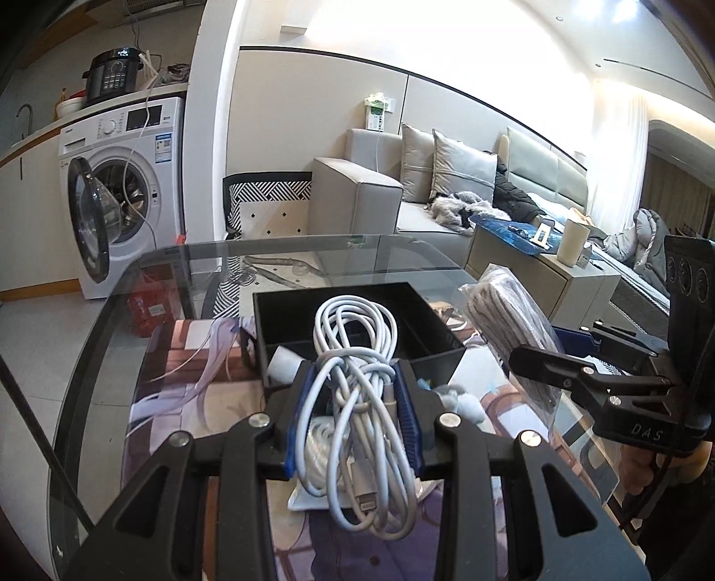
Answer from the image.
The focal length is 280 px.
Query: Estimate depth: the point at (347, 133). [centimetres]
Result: about 143.4 centimetres
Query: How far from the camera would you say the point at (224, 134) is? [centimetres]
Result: about 107.2 centimetres
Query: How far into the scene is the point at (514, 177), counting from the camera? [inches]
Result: about 69.6 inches
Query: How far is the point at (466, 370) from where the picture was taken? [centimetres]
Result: about 31.1 centimetres
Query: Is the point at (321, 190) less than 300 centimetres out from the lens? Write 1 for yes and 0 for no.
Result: 1
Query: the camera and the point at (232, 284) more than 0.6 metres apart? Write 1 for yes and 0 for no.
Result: 0
